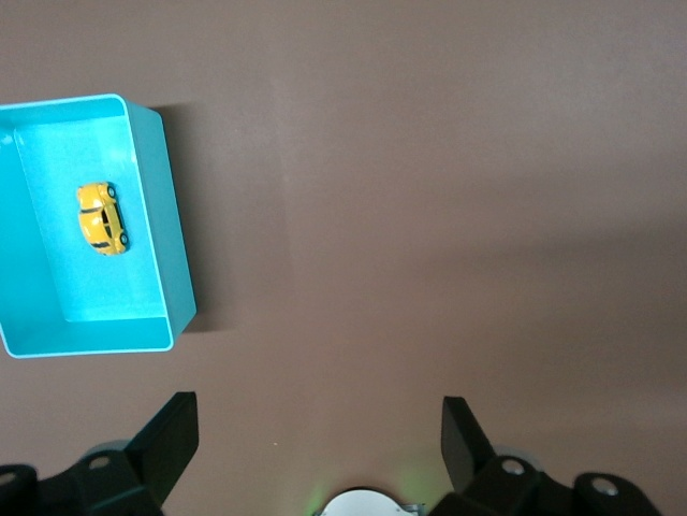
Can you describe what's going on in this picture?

A blue open-topped bin with a small yellow toy car inside sits at the left on a plain brownish surface. Two black gripper fingers reach in from the bottom edge, with a white rounded object between them. The rest of the surface is empty.

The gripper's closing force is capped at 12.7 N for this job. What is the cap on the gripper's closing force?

12.7 N

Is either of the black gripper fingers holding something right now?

No, the gripper fingers are spread apart and aren't holding anything.

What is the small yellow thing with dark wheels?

It is a toy car with a rounded body.

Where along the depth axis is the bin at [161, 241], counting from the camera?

0.544 meters.

